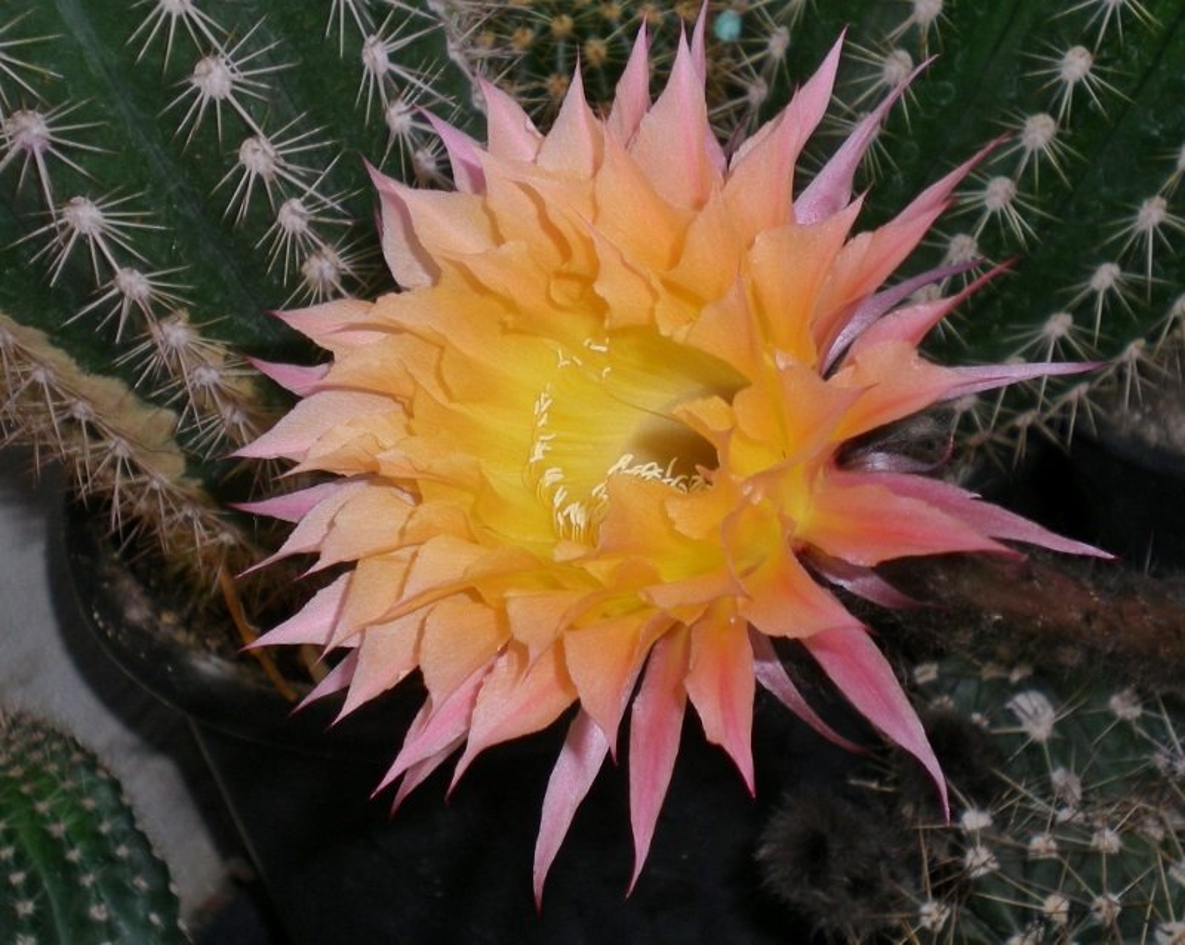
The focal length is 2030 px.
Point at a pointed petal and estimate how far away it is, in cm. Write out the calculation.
Position in the image: (656, 738)
Opposite edges: (630, 889), (674, 631)
Size in the image = sqrt((674 - 630)**2 + (889 - 631)**2) = 262 px
Real size ~ 3.0 cm
Distance from the camera = focal length * real size / size in the image = 2030 * 3.0 / 262 = 23.2 cm
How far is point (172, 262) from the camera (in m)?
0.298
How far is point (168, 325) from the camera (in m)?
0.300
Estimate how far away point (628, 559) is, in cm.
23.3
